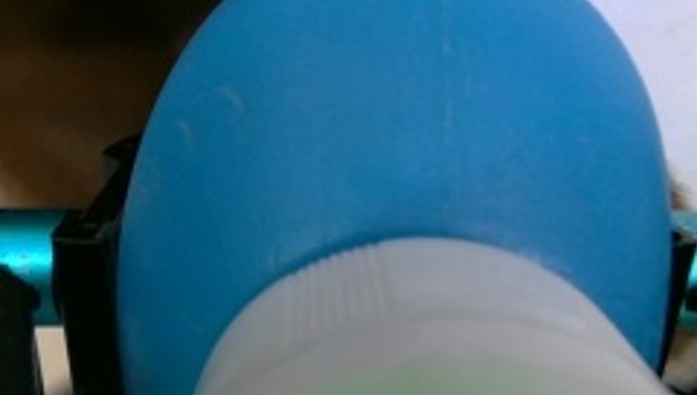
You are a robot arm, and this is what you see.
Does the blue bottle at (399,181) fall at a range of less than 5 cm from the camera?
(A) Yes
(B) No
B
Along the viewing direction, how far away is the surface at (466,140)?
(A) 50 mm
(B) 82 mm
B
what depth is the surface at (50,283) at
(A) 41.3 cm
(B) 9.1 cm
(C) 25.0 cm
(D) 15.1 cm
B
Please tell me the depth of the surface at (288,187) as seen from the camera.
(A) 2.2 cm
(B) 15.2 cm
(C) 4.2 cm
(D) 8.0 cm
D
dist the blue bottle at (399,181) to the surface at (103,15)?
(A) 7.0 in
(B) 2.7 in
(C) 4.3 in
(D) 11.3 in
A
